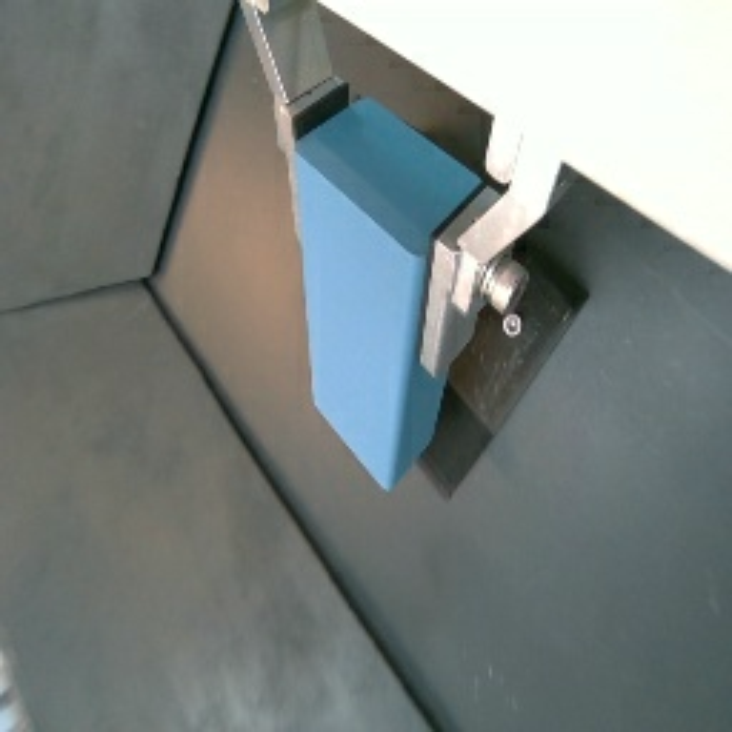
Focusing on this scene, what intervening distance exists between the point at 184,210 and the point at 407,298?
322mm

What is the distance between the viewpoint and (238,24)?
328mm

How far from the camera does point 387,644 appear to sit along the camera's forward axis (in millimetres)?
324

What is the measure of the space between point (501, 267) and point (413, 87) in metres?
0.192

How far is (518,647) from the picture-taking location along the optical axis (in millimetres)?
272

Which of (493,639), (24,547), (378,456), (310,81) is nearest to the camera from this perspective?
(310,81)

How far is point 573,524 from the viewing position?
24.7 centimetres

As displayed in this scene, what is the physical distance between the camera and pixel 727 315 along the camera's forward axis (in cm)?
20.2

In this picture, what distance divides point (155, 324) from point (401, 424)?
318 millimetres

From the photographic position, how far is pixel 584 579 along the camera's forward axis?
0.247 m

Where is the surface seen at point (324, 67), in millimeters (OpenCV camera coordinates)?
(-10, -67, 132)

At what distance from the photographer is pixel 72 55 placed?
1.073 feet

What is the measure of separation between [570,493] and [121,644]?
1.028 ft

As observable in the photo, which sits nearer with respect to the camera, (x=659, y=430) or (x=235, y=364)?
(x=659, y=430)

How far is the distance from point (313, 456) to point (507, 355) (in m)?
0.159

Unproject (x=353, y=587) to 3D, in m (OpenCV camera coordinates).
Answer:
(-0.004, 0.125, 0.335)

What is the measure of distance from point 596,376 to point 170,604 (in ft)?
1.010

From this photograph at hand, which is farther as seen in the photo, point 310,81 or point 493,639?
point 493,639

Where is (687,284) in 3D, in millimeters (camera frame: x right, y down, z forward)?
(156, -29, 208)

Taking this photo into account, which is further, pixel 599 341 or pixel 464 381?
pixel 464 381

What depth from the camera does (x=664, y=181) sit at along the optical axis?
0.208 ft

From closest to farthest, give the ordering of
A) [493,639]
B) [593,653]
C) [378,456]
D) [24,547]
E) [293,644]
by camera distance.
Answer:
[378,456] < [593,653] < [493,639] < [293,644] < [24,547]

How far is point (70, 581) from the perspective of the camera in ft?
1.095
